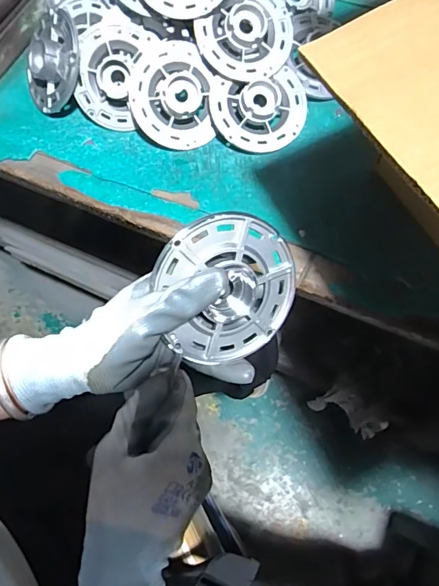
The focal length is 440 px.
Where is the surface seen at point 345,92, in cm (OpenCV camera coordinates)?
(7.5, -11.9, 26.2)

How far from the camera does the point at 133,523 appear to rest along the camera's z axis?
0.808ft

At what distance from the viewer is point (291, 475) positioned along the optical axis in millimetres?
1044

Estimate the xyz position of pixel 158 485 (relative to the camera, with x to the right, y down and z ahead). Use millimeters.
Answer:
(-35, 110, 252)

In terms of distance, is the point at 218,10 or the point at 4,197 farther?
the point at 4,197

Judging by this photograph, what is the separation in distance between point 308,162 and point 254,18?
0.538 feet

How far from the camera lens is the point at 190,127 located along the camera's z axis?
20.03 inches

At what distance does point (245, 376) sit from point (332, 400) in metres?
0.62

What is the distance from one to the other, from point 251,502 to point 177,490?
0.85 metres

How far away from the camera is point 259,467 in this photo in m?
1.05

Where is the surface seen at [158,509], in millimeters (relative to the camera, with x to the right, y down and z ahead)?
(-35, 124, 253)

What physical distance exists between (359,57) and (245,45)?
0.26 metres

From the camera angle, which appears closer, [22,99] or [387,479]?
[22,99]

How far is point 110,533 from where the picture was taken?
0.25 metres

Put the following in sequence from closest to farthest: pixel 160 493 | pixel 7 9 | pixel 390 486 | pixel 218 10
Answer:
1. pixel 160 493
2. pixel 218 10
3. pixel 7 9
4. pixel 390 486

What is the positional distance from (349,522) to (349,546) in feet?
0.16

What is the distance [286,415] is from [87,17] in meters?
0.91

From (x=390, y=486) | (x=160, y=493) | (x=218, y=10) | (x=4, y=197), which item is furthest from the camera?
(x=4, y=197)

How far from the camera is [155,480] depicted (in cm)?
25.3

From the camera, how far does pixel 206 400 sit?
1108mm

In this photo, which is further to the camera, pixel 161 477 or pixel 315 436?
pixel 315 436

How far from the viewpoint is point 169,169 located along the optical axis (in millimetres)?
504

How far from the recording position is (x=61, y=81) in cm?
51.7
